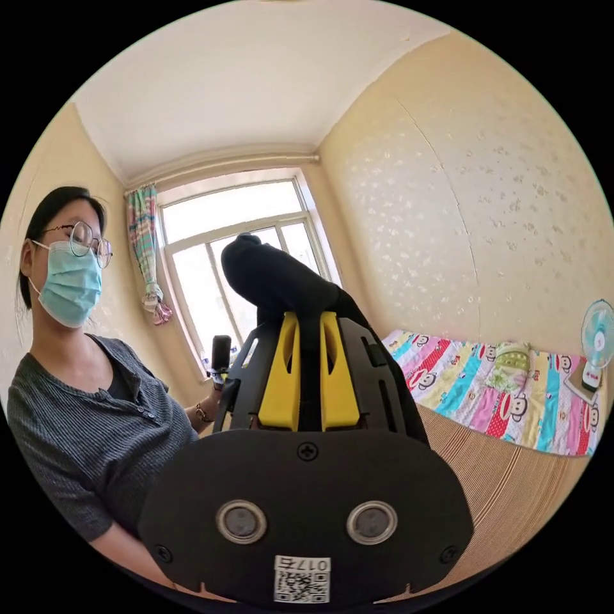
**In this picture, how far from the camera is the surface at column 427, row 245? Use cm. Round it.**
Approximately 133 centimeters.

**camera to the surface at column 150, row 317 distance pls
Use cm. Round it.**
Approximately 141 centimeters.

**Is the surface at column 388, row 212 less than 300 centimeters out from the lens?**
Yes.

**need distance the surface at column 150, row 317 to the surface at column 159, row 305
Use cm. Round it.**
Approximately 22 centimeters.

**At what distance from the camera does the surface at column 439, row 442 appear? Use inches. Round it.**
Approximately 24 inches.

